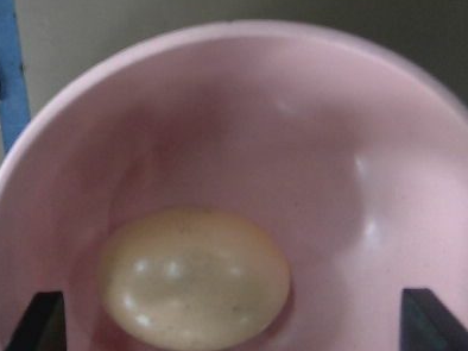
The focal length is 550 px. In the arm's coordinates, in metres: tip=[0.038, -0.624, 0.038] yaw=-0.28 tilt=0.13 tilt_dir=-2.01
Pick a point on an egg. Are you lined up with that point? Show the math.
Egg: pixel (195, 279)
Going straight down, the gripper lands at: (228, 302)
Gap right in the image ≈ -0.009 m
Gap up in the image ≈ 0.008 m
Image right, in the arm's axes = (cos(yaw), sin(yaw)) = (cos(-0.28), sin(-0.28)) = (0.961, -0.276)
Image up, in the arm's axes = (-sin(yaw), cos(yaw)) = (0.276, 0.961)
Move = gap right × image right + gap up × image up = -0.009 × (0.961, -0.276) + 0.008 × (0.276, 0.961) = (-0.006, 0.010) m
Goal = tip + move = (0.038, -0.624) + (-0.006, 0.010) = (0.032, -0.614) m
Length of the move = √((-0.006)² + 0.010²) = 0.012 m
Lined up (within 0.02 m)? 0.012 < 0.02, so yes
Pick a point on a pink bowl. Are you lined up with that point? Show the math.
Pink bowl: pixel (299, 127)
Going straight down, the gripper lands at: (228, 302)
Gap right in the image ≈ 0.023 m
Gap up in the image ≈ 0.046 m
Image right, in the arm's axes = (cos(yaw), sin(yaw)) = (cos(-0.28), sin(-0.28)) = (0.961, -0.276)
Image up, in the arm's axes = (-sin(yaw), cos(yaw)) = (0.276, 0.961)
Move = gap right × image right + gap up × image up = 0.023 × (0.961, -0.276) + 0.046 × (0.276, 0.961) = (0.035, 0.038) m
Goal = tip + move = (0.038, -0.624) + (0.035, 0.038) = (0.073, -0.586) m
Length of the move = √(0.035² + 0.038²) = 0.052 m
Lined up (within 0.02 m)? 0.052 ≥ 0.02, so no
